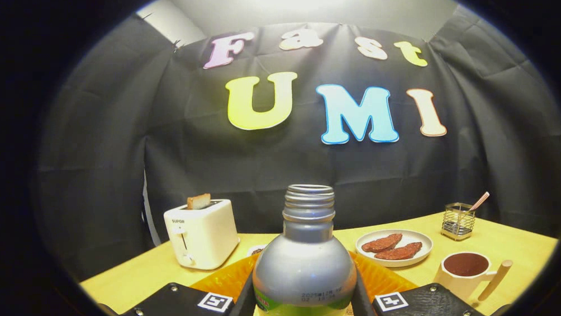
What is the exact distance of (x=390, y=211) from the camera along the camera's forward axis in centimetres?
60.5

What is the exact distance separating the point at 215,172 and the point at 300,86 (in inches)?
20.81

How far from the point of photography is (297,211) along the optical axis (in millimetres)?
93

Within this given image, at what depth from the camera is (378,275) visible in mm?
79

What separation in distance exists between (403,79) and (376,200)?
2.254 feet

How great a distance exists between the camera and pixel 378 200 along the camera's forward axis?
61.9 centimetres

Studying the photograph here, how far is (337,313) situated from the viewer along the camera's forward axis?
2.68 inches

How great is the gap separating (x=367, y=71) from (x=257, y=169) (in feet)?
2.308

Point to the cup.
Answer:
(467,277)

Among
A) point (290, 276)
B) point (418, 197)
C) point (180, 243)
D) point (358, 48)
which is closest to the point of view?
point (290, 276)

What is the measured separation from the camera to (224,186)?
0.700m

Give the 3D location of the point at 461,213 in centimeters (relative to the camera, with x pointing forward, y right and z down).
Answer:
(30.1, 50.7, 16.1)

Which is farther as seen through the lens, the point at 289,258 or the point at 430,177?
the point at 430,177

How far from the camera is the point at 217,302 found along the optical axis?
0.187 ft

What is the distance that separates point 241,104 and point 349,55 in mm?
574

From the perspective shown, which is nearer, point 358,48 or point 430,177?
point 430,177

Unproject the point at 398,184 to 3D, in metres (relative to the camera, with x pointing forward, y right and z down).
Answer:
(0.615, 0.468, 0.108)

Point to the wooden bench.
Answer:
(507, 241)

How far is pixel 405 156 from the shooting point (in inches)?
24.63
